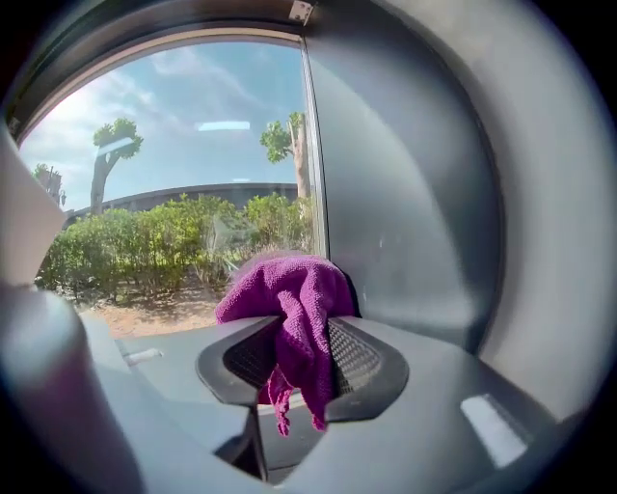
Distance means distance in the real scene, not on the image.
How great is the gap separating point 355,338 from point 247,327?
62mm

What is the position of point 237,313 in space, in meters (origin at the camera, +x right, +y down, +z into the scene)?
(-0.057, 0.056, 0.104)

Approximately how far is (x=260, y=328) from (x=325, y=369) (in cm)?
5.5

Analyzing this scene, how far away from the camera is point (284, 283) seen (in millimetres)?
107

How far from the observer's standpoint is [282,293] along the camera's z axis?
0.346ft

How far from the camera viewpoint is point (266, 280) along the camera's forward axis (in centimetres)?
10.9

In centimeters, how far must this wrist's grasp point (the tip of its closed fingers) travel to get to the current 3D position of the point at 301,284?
2.2

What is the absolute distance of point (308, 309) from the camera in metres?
0.10

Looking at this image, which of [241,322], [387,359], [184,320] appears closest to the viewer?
[387,359]

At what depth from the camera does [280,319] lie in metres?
0.10

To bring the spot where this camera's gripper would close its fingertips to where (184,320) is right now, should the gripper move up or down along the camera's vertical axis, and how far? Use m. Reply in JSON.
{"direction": "down", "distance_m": 0.350}

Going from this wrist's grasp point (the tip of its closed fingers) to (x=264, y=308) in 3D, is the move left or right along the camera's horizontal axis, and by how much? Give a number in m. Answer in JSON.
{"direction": "left", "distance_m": 0.028}

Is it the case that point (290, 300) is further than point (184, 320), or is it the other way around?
point (184, 320)

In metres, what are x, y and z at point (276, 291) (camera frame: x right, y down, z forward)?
(-0.025, 0.037, 0.107)

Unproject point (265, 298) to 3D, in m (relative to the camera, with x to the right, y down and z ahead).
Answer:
(-0.033, 0.043, 0.108)

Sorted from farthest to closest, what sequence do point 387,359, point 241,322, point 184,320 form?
point 184,320
point 241,322
point 387,359

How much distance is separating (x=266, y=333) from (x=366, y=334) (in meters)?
0.06

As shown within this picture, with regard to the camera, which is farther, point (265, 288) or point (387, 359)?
point (265, 288)

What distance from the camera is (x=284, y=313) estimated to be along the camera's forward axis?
0.333 feet

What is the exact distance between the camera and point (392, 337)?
6.2 cm

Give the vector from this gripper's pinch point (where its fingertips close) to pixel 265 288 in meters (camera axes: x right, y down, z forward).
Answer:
(-0.026, -0.018, 0.002)

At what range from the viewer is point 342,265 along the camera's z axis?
0.386 feet

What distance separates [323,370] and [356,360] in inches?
1.28

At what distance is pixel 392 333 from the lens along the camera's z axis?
0.214 feet

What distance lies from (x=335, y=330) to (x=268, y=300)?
5.5 cm

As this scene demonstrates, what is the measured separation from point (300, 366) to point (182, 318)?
88.4 centimetres
